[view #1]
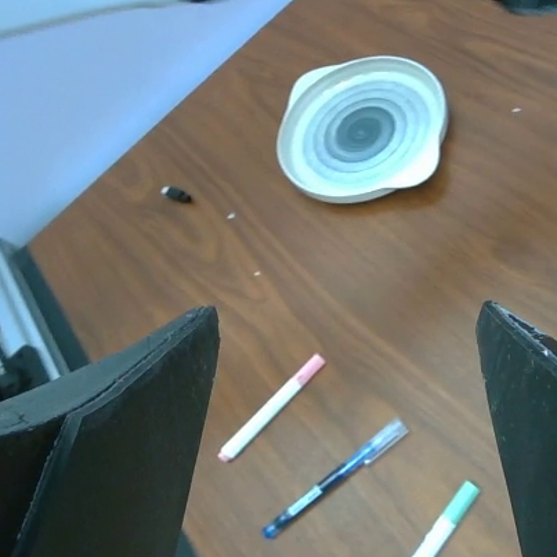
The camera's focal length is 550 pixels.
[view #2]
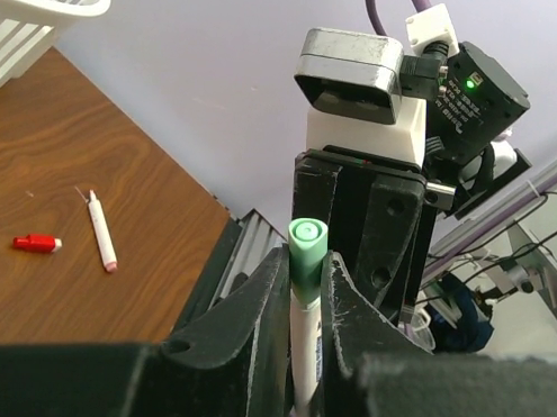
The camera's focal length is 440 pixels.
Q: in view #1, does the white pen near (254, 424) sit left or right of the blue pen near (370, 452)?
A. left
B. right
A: A
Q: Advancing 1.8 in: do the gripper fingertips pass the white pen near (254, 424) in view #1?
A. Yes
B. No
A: B
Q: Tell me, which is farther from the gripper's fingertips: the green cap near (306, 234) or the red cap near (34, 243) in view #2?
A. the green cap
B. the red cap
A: B
